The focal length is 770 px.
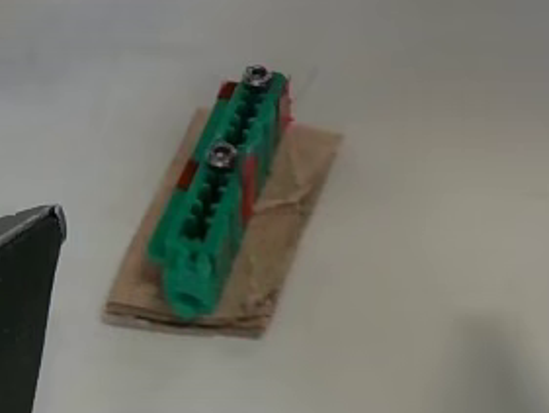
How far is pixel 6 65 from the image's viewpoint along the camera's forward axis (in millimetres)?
165

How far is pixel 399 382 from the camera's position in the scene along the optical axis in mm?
114

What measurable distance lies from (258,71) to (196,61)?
29 millimetres

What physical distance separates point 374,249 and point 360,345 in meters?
0.019

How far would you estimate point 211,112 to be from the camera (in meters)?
0.155

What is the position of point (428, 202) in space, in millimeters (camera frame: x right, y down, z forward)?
(27, -1, 137)

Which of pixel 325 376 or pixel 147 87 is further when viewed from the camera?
pixel 147 87

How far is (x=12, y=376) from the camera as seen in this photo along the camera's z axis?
0.083 m

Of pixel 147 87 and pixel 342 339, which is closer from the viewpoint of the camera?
pixel 342 339

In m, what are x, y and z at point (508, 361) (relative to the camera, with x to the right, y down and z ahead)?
(0.034, 0.023, 0.115)

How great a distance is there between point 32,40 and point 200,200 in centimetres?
7.3

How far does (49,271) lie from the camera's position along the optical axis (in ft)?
0.323

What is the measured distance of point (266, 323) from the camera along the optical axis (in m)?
0.121

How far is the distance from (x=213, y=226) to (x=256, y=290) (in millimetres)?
14

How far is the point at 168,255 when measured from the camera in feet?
0.378

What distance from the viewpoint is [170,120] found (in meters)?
0.153

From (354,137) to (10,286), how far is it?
0.269 ft

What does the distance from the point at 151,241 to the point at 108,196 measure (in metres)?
0.021

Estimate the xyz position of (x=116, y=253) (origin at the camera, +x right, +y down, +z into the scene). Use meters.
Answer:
(-0.027, 0.008, 0.132)

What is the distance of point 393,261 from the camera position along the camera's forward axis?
12.9cm
